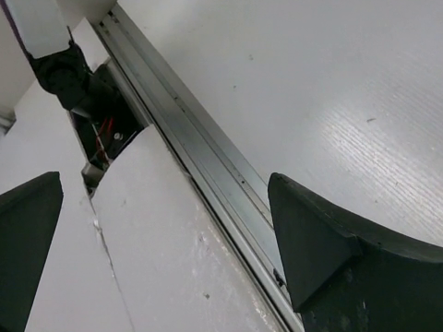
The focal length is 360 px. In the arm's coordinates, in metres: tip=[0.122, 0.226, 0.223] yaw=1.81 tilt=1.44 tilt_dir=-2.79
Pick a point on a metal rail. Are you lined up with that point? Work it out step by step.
Metal rail: at (188, 147)
Spot straight below the gripper: (340, 260)
Offset right in the picture ≈ -0.155 m
Offset up in the picture ≈ 0.157 m
Picture right, in the arm's axes = (cos(yaw), sin(yaw)) = (cos(1.81), sin(1.81)) = (-0.237, 0.972)
Picture up, in the arm's axes = (-sin(yaw), cos(yaw)) = (-0.972, -0.237)
Move = offset right × picture right + offset up × picture up = -0.155 × (-0.237, 0.972) + 0.157 × (-0.972, -0.237) = (-0.116, -0.188) m
Target = tip + move = (0.122, 0.226) + (-0.116, -0.188) = (0.006, 0.038) m
Length of the move = √((-0.116)² + (-0.188)²) = 0.221 m
Lined up (within 0.02 m)? 0.221 ≥ 0.02, so no
